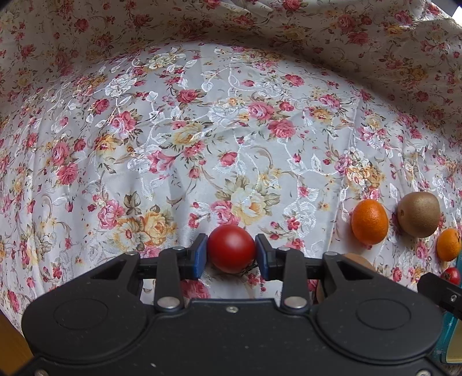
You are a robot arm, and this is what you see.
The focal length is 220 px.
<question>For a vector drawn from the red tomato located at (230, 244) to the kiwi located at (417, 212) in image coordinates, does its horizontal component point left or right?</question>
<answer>Right.</answer>
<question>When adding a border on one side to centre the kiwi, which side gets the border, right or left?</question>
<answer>Right.</answer>
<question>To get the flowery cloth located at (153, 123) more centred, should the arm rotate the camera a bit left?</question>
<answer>Yes.</answer>
